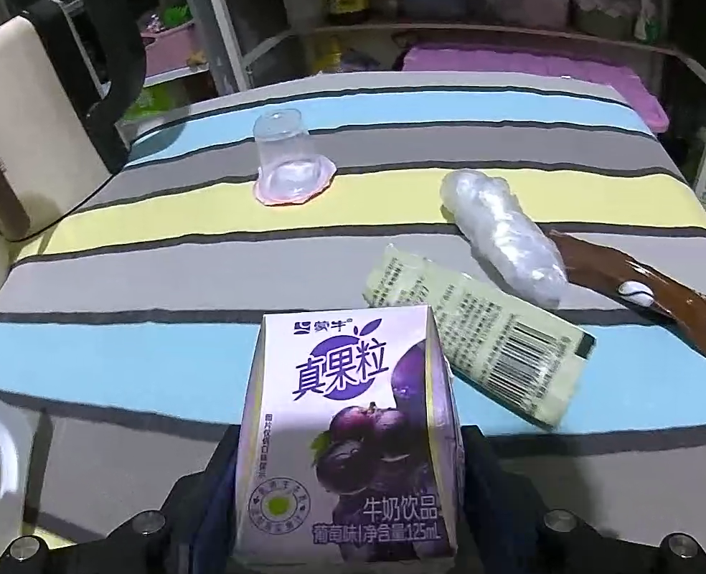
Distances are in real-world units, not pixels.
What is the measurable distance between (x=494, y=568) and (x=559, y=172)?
204 millimetres

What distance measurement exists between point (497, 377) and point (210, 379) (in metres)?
0.10

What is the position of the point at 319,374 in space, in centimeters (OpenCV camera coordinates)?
(-0.8, 2.2, 11.0)

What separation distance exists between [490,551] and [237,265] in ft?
0.54

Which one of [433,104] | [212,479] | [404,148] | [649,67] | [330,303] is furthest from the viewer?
[649,67]

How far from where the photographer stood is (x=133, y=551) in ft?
0.20

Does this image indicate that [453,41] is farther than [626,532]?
Yes

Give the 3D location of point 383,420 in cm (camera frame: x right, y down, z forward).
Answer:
(0.7, 3.1, 10.1)

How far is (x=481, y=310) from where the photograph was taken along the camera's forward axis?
5.44 inches

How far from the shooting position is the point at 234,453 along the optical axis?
10.0 cm

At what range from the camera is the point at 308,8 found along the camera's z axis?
3.131 ft

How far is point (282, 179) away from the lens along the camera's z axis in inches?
9.42

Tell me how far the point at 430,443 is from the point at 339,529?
0.094 feet

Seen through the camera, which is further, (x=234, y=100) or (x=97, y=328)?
(x=234, y=100)

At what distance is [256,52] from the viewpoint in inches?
35.68

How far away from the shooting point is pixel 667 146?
36.89 inches

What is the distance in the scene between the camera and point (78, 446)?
0.15 meters

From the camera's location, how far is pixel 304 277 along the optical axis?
0.19m

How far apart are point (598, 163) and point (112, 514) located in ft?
0.95

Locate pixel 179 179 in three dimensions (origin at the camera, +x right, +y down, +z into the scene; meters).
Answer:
(-0.116, -0.075, 0.276)

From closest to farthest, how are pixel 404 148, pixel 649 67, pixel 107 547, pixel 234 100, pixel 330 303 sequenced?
pixel 107 547, pixel 330 303, pixel 404 148, pixel 234 100, pixel 649 67

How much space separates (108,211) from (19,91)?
0.12 m
